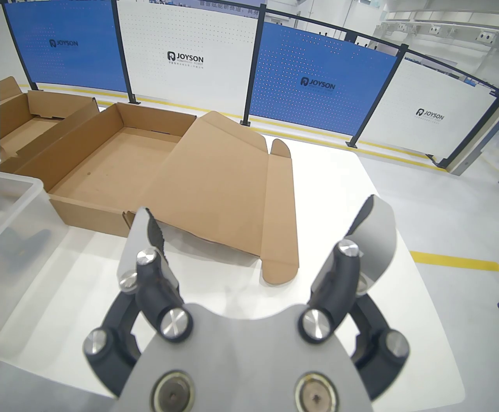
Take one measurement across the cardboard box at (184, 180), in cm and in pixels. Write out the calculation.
Real size ≈ 48.6 cm
Edge pixels: (55, 142), (295, 213)
Size in the image = sqrt((295 - 55)^2 + (213 - 142)^2) = 250 px
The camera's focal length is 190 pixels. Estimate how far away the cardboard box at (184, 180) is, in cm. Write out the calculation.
Distance from the camera = focal length * real size / size in the image = 190 * 48.6 / 250 = 36.9 cm
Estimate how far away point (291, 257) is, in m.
0.31
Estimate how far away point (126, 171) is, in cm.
38.7
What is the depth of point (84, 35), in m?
1.86
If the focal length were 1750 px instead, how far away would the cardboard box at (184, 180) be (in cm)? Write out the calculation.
Distance from the camera = focal length * real size / size in the image = 1750 * 48.6 / 250 = 340.2 cm
